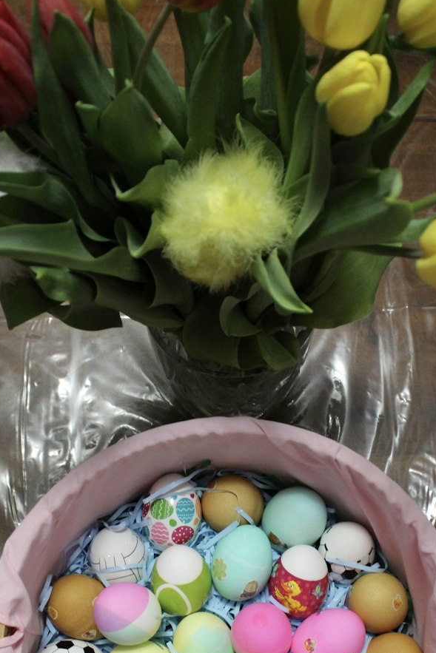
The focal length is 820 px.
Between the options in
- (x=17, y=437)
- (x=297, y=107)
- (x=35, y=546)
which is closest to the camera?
(x=297, y=107)

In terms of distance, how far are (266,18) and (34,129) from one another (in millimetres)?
134

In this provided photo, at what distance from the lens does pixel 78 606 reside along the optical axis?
61cm

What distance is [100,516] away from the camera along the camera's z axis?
2.14ft

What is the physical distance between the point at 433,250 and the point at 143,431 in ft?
1.21

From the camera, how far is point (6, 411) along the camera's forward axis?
0.73 meters

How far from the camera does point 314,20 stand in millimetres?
362

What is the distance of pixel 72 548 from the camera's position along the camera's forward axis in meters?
0.64

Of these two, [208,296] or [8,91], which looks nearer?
[8,91]

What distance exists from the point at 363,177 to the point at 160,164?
0.35 feet

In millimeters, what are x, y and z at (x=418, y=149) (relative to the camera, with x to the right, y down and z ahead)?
(194, -170, 812)

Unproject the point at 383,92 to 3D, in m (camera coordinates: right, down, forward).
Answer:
(0.07, -0.10, 0.36)

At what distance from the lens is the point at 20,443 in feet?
2.35

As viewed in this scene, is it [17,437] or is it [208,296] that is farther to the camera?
[17,437]

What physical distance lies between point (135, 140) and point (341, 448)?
0.28 meters

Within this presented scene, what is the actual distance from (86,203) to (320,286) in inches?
5.5

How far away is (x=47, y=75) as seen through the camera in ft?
1.27

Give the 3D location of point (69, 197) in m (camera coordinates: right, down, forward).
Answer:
(-0.08, -0.07, 0.43)

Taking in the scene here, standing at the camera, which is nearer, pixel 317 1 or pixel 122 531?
pixel 317 1

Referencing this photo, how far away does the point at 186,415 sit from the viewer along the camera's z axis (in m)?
0.71

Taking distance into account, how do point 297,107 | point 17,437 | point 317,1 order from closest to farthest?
point 317,1, point 297,107, point 17,437

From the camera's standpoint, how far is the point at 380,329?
745 millimetres

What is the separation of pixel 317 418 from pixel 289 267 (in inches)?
12.2
